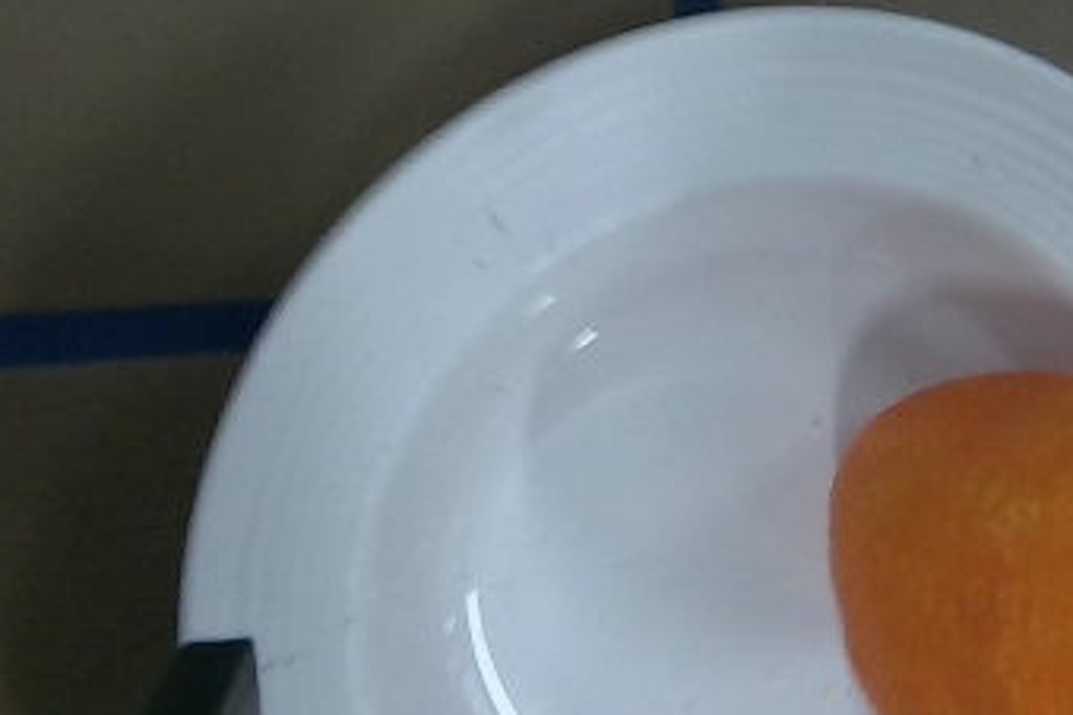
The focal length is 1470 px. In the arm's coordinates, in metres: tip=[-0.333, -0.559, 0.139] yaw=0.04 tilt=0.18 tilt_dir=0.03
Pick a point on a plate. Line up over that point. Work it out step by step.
Plate: pixel (549, 403)
Going straight down, the gripper lands at: (536, 382)
Error right in the picture ≈ 0.003 m
Error up in the picture ≈ -0.005 m
Picture right, in the arm's axes = (cos(yaw), sin(yaw)) = (cos(0.04), sin(0.04)) = (0.999, 0.040)
Picture up, in the arm's axes = (-sin(yaw), cos(yaw)) = (-0.040, 0.999)
Move = error right × picture right + error up × picture up = 0.003 × (0.999, 0.040) + (-0.005) × (-0.040, 0.999) = (0.003, -0.005) m
Goal = tip + move = (-0.333, -0.559) + (0.003, -0.005) = (-0.330, -0.564) m
Length of the move = √(0.003² + (-0.005)²) = 0.006 m
Lined up already (within 0.02 m)? 0.006 < 0.02, so yes
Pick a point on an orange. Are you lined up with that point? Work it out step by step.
Orange: pixel (1027, 529)
Going straight down, the gripper lands at: (536, 382)
Error right in the picture ≈ 0.076 m
Error up in the picture ≈ -0.018 m
Picture right, in the arm's axes = (cos(yaw), sin(yaw)) = (cos(0.04), sin(0.04)) = (0.999, 0.040)
Picture up, in the arm's axes = (-sin(yaw), cos(yaw)) = (-0.040, 0.999)
Move = error right × picture right + error up × picture up = 0.076 × (0.999, 0.040) + (-0.018) × (-0.040, 0.999) = (0.077, -0.015) m
Goal = tip + move = (-0.333, -0.559) + (0.077, -0.015) = (-0.256, -0.574) m
Length of the move = √(0.077² + (-0.015)²) = 0.078 m
Lined up (within 0.02 m)? 0.078 ≥ 0.02, so no
